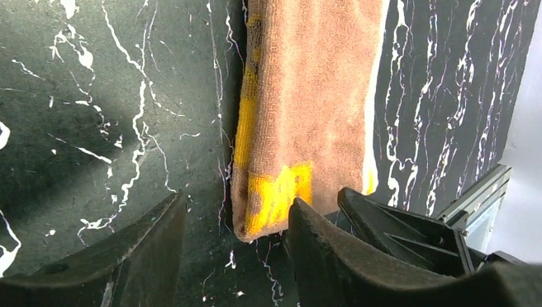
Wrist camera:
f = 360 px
the point at 431,268 depth from viewpoint	23.5 cm.
straight-line distance the point at 216,272 to the point at 339,305	18.9 cm.
camera range to the point at 372,63	27.0 cm.
the point at 387,112 distance to camera	34.2 cm.
range to the point at 216,272	24.3 cm.
